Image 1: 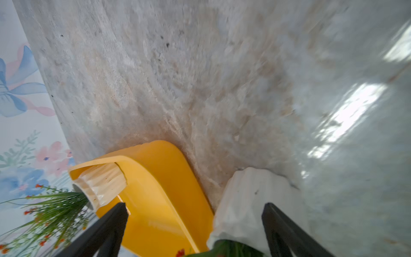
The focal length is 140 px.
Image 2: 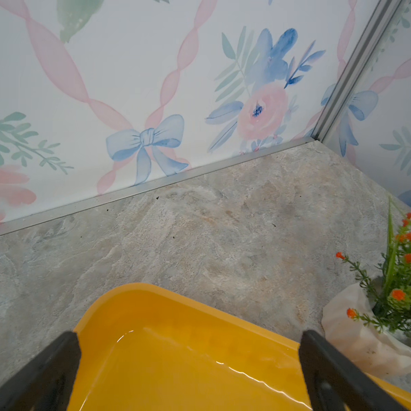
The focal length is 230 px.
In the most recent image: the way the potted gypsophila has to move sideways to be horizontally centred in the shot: left.
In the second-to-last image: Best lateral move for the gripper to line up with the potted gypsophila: left.
